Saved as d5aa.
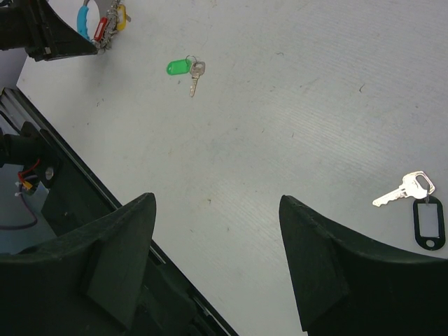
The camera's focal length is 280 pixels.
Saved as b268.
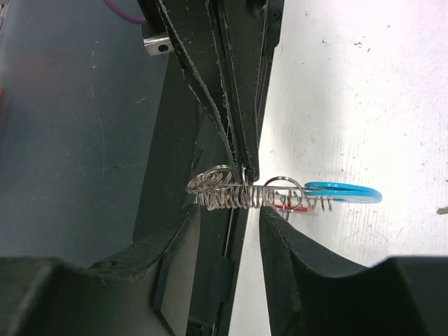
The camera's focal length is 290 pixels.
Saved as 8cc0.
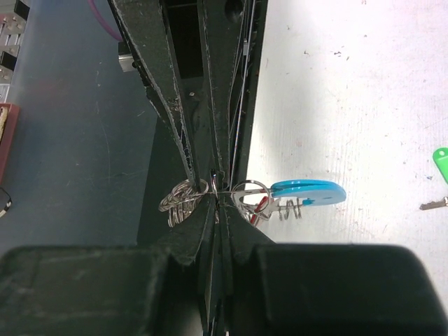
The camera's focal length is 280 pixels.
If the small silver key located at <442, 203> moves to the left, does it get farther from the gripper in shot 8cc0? no
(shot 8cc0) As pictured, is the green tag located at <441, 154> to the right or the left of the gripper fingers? right
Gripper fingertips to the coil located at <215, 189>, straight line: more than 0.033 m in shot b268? no
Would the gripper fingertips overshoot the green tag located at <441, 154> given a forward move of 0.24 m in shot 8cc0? yes
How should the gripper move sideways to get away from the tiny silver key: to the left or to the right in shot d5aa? right
